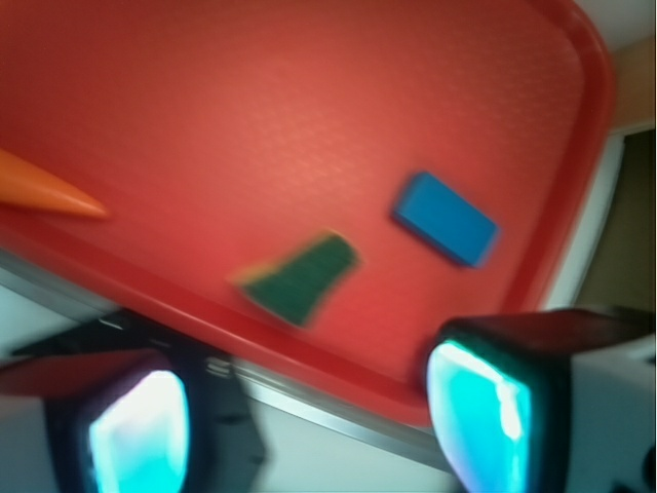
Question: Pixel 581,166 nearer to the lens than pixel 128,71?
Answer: no

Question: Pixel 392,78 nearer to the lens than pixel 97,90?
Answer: no

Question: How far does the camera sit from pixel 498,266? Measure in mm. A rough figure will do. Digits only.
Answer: 233

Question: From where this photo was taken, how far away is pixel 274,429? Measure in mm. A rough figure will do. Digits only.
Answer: 210

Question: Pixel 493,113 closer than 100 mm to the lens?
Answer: no

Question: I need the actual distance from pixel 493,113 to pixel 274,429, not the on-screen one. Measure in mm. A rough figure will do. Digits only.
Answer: 258

